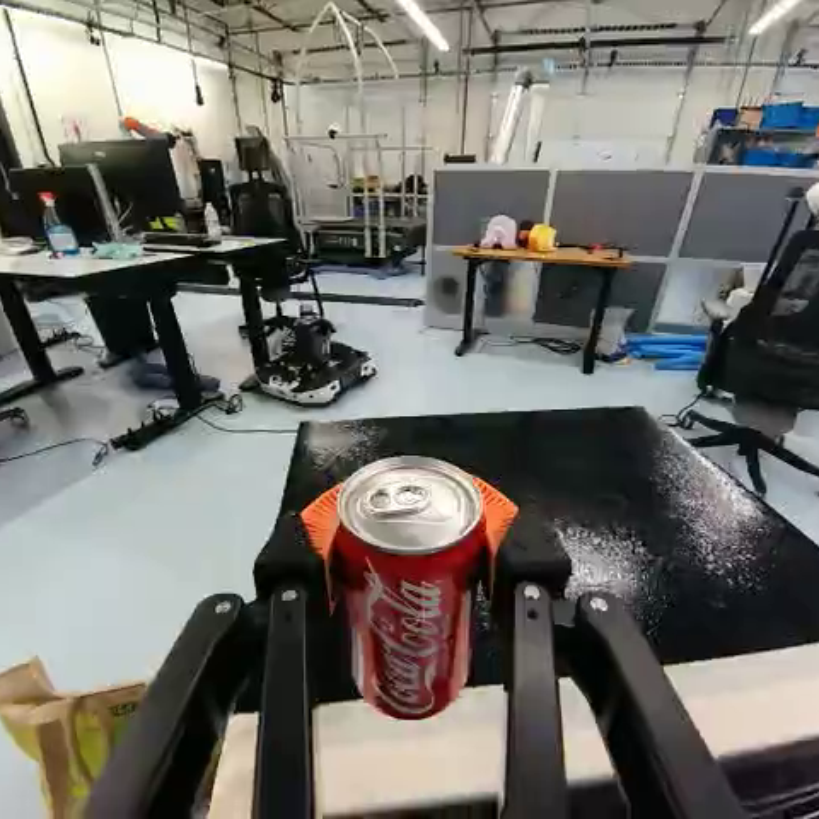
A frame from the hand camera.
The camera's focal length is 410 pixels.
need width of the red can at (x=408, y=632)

It's about 48 millimeters across.

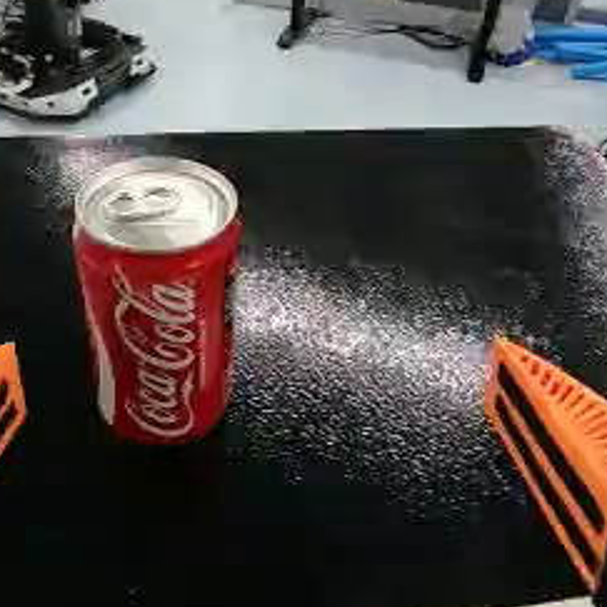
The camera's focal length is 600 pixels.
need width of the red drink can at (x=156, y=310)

It's about 53 millimeters across.

